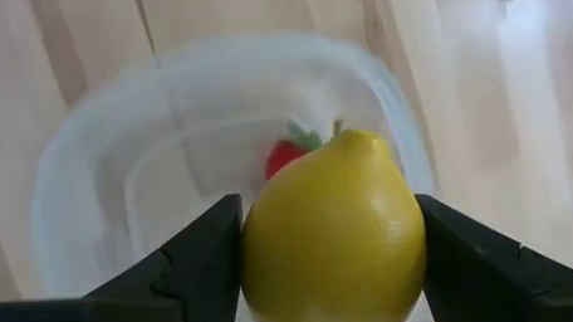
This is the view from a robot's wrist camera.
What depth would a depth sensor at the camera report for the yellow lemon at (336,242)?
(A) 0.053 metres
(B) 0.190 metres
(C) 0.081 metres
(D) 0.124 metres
(C)
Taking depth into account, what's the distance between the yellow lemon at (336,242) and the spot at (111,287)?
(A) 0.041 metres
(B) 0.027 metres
(A)
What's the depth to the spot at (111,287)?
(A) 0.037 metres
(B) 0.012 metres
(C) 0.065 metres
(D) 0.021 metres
(C)
